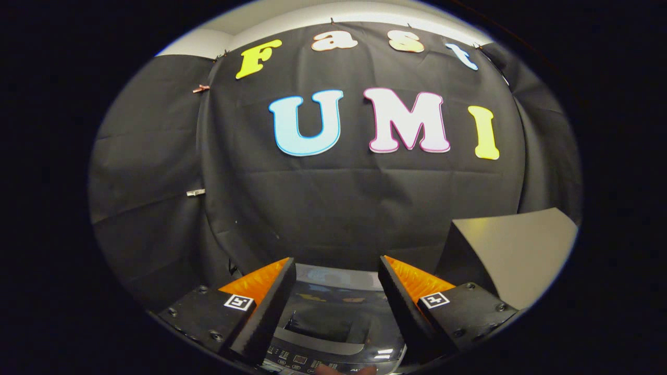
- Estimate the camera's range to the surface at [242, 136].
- About 674 mm.
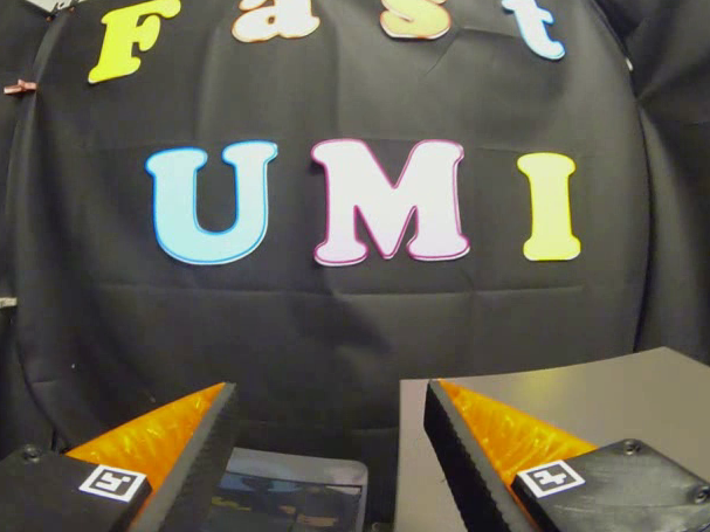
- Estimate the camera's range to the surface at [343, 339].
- About 840 mm.
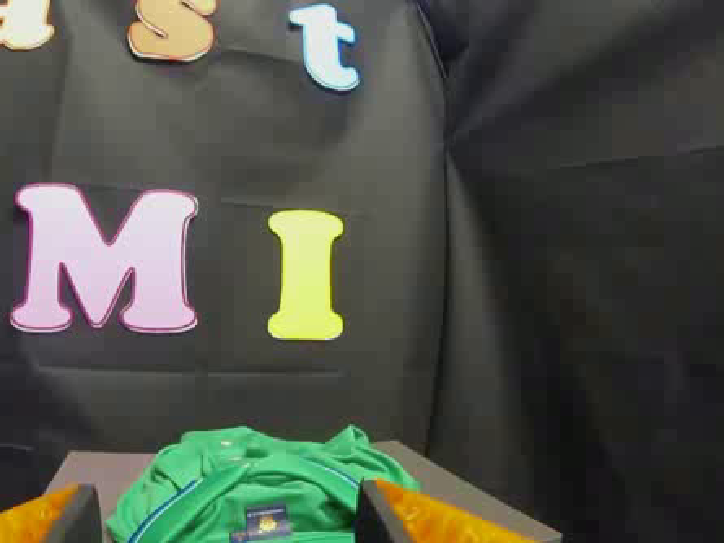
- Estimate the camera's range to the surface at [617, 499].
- About 735 mm.
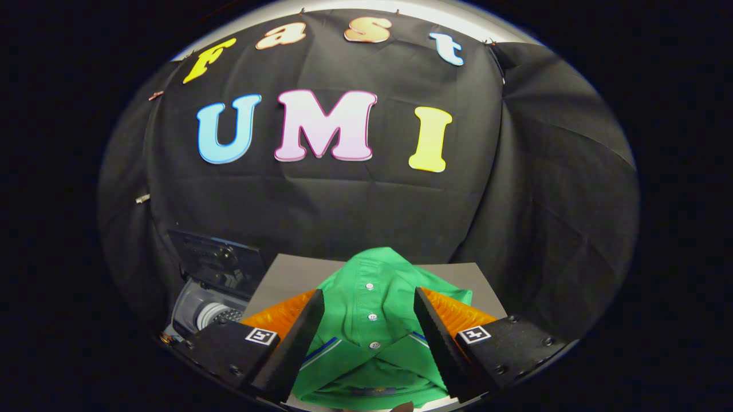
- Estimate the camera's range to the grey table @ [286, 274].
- About 258 mm.
